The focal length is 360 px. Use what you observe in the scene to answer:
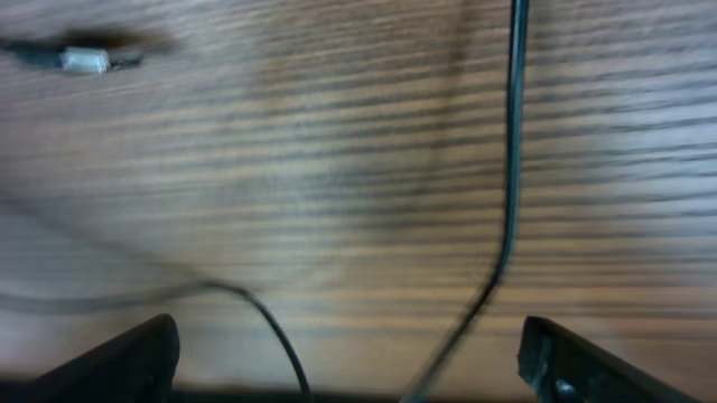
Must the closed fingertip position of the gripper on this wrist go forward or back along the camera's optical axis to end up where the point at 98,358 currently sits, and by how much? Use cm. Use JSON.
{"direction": "back", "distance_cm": 2.8}

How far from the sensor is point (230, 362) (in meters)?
0.240

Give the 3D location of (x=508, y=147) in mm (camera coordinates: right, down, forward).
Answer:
(46, -16, 108)

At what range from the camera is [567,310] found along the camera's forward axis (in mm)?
158

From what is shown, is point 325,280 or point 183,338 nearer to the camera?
point 325,280

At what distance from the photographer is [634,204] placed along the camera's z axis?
4.58 inches

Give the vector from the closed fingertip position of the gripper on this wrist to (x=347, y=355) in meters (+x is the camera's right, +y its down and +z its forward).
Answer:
(-0.004, 0.056, 0.117)

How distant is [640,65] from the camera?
8.9 cm

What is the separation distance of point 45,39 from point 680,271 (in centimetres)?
22.5

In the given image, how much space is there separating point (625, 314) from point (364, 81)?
5.93 inches

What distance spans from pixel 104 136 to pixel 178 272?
7.6cm

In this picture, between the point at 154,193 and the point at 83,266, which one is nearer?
the point at 154,193

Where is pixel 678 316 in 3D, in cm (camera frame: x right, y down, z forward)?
(13.6, 4.9, 15.1)

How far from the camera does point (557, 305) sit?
15.7cm

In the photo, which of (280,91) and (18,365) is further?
(18,365)

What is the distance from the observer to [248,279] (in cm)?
17.1

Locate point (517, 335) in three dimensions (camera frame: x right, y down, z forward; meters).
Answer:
(0.079, 0.066, 0.176)

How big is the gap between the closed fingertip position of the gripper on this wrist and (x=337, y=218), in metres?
0.051

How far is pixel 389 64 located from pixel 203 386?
0.933 ft

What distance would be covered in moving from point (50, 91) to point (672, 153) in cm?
19.0

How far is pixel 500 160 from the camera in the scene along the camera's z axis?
112mm

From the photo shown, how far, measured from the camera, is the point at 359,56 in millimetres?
96

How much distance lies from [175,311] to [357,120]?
0.163 metres

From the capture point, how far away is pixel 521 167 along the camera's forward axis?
11.3 cm

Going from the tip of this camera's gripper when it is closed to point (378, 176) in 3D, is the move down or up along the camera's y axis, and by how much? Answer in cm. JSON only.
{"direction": "up", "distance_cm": 4.3}

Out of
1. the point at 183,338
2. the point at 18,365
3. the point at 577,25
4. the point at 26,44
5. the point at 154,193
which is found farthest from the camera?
the point at 18,365

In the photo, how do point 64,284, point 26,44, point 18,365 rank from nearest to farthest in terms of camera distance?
1. point 26,44
2. point 64,284
3. point 18,365
